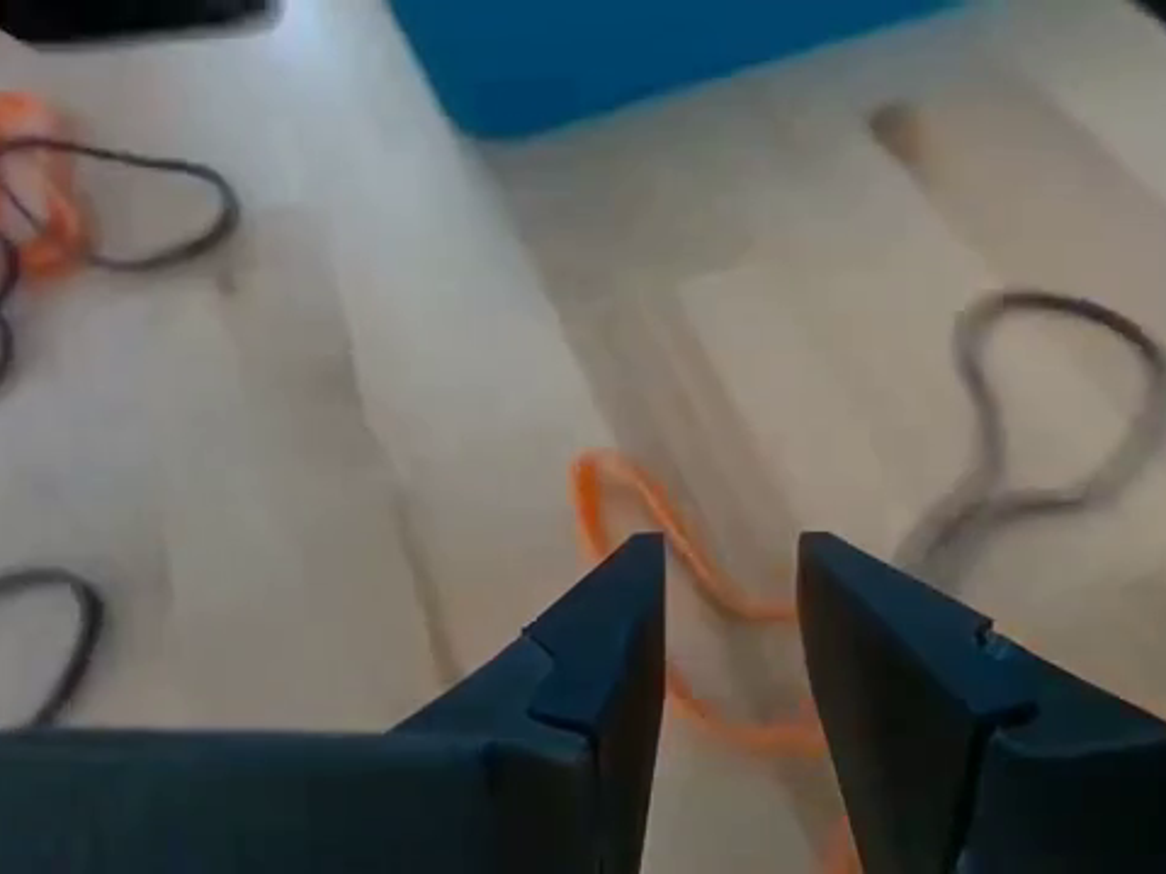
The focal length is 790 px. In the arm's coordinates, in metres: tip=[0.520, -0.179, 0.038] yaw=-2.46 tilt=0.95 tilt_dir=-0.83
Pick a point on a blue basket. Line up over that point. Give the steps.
Blue basket: at (538, 61)
Spot straight below the gripper: (735, 665)
Error right in the image ~ -0.040 m
Error up in the image ~ 0.143 m
Image right, in the arm's axes = (cos(yaw), sin(yaw)) = (cos(-2.46), sin(-2.46)) = (-0.777, -0.630)
Image up, in the arm's axes = (-sin(yaw), cos(yaw)) = (0.630, -0.777)
Move = error right * image right + error up * image up = -0.040 * (-0.777, -0.630) + 0.143 * (0.630, -0.777) = (0.121, -0.086) m
Target = tip + move = (0.520, -0.179) + (0.121, -0.086) = (0.641, -0.265) m
Distance to move = sqrt(0.121**2 + (-0.086)**2) = 0.148 m
Lined up already (within 0.02 m)? 0.148 >= 0.02, so no
